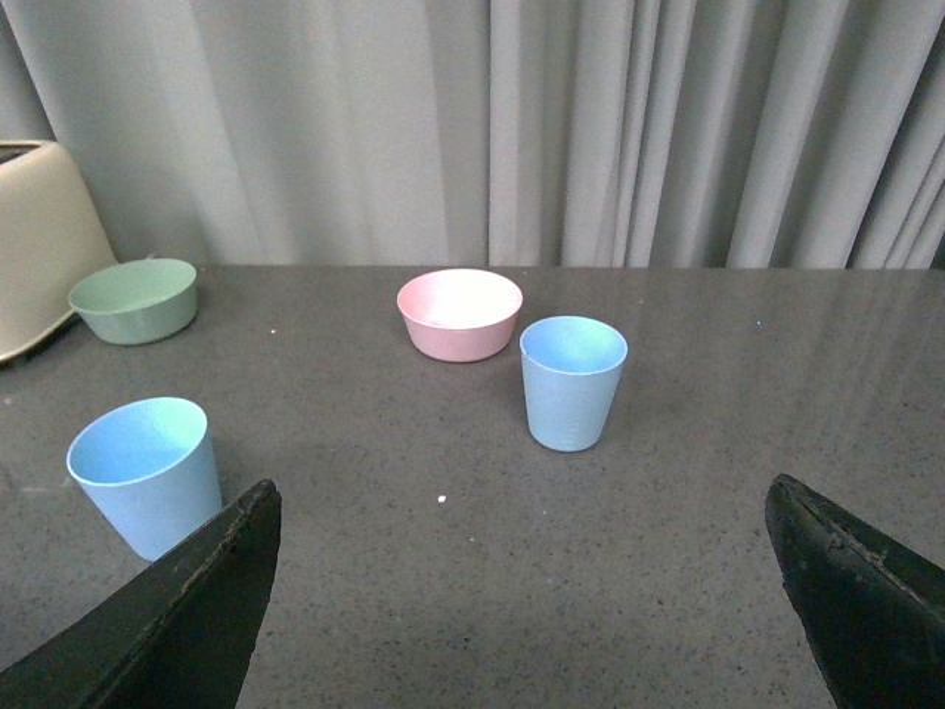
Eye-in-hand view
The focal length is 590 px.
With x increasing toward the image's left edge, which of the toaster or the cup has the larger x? the toaster
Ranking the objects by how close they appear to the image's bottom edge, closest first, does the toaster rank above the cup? no
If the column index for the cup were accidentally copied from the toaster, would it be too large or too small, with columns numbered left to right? too small
